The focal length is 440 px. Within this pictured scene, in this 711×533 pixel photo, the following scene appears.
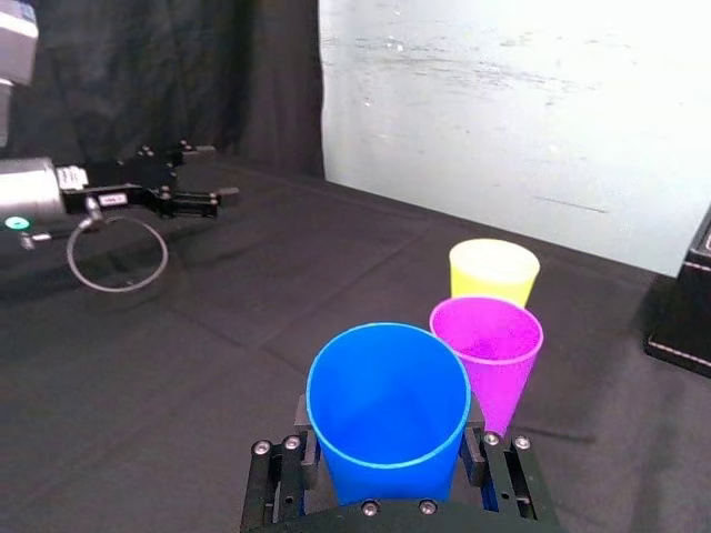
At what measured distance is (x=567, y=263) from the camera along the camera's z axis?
18.70 inches

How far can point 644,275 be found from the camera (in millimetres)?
452

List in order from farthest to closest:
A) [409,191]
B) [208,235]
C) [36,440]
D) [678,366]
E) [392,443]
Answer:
[409,191]
[208,235]
[678,366]
[36,440]
[392,443]

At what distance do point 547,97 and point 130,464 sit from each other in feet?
2.40

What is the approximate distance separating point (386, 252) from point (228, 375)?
239 mm

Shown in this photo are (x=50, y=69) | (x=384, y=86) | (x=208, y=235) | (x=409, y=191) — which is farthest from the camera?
(x=409, y=191)

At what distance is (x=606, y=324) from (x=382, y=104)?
677 mm

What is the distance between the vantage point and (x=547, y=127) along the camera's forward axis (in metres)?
0.71

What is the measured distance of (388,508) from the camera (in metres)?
0.12

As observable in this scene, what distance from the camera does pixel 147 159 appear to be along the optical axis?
1.397 feet

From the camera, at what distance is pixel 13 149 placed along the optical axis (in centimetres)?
68.3

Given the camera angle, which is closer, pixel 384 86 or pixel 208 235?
pixel 208 235

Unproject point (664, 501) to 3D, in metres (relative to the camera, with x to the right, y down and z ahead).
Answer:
(0.173, 0.129, 0.246)

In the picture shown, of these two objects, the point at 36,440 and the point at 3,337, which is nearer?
the point at 36,440

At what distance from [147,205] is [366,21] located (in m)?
0.66

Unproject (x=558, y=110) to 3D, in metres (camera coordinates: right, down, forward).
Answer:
(0.315, -0.259, 0.690)

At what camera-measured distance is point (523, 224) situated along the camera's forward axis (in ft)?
2.64

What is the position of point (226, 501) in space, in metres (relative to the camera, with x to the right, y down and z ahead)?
(-0.077, 0.131, 0.249)

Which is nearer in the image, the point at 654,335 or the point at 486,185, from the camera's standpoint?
the point at 654,335

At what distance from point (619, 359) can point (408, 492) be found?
276 millimetres

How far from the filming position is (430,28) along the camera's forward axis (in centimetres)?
77.6

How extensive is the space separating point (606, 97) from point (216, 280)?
23.94 inches

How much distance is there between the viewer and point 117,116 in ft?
2.50
